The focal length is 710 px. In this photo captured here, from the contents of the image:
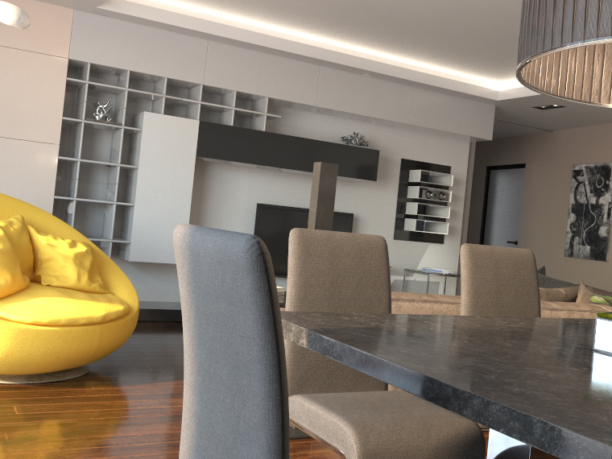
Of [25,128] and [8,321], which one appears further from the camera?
[25,128]

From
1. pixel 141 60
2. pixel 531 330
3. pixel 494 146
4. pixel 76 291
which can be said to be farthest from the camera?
pixel 494 146

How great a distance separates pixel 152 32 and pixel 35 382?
336cm

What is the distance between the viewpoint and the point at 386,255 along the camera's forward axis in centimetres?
238

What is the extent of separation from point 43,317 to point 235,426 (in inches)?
112

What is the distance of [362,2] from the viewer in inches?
211

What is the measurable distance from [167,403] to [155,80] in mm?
3548

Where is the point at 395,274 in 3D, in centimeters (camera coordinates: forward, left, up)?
(785, -100, -50)

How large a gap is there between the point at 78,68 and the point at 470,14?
333 centimetres

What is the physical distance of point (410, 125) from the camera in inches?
291

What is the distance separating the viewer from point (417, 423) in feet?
6.22

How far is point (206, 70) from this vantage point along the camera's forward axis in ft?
20.7

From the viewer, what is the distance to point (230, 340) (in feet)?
3.49

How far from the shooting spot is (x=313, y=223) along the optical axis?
3.32 metres

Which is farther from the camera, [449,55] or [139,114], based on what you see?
[449,55]

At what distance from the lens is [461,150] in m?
8.18

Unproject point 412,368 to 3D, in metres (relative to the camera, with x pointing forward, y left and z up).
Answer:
(1.19, -0.18, -0.23)

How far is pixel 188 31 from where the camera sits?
6079 millimetres

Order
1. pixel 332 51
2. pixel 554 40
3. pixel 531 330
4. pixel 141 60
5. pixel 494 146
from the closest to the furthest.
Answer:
pixel 554 40 → pixel 531 330 → pixel 141 60 → pixel 332 51 → pixel 494 146

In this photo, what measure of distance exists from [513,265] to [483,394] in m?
1.69

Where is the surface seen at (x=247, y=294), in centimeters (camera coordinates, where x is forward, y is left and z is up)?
(99, 8, -9)

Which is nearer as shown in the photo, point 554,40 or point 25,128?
point 554,40

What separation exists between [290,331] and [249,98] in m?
5.45
